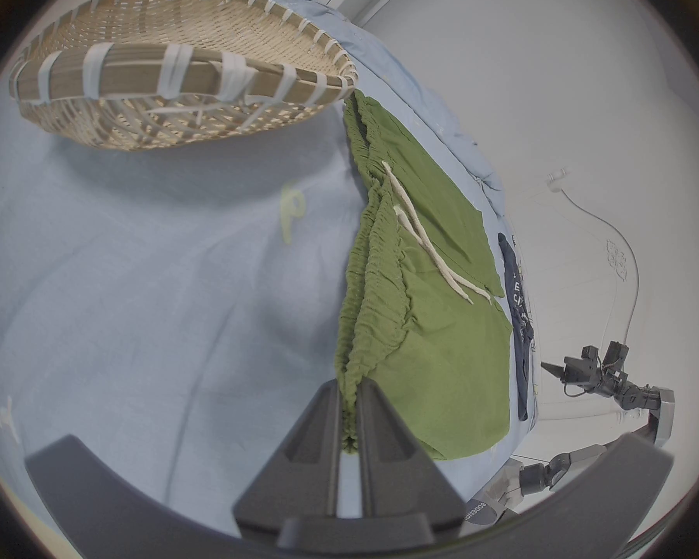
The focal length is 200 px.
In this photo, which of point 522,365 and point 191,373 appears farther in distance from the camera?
point 522,365

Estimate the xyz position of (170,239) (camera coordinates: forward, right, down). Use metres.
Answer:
(0.084, -0.095, -0.021)

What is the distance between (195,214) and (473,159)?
93.4cm

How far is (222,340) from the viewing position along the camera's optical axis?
0.090m

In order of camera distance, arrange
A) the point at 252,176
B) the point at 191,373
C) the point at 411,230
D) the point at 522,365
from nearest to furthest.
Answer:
the point at 191,373 → the point at 252,176 → the point at 411,230 → the point at 522,365

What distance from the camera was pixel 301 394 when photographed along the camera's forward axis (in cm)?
10.7

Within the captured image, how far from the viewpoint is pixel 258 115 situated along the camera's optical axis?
0.251ft

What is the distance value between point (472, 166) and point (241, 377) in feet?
3.142

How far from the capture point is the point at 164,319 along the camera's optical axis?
74mm

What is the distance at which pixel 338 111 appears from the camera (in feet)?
0.701

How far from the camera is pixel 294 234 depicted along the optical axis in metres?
0.133

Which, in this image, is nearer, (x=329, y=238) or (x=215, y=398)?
(x=215, y=398)

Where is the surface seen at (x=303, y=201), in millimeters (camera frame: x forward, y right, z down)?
(145, -35, -60)

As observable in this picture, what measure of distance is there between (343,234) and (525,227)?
4.629ft

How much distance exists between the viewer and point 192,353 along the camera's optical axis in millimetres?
79

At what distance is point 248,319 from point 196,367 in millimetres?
37

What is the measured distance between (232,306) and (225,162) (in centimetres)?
9.8

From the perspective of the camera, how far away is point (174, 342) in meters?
0.075

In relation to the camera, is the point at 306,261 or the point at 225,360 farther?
the point at 306,261

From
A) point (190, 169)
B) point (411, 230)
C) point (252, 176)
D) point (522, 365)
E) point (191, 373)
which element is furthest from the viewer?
point (522, 365)

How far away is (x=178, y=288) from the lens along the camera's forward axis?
0.082m

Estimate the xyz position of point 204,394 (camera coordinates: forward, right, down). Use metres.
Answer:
(0.077, -0.071, 0.057)

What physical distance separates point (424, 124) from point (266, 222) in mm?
668
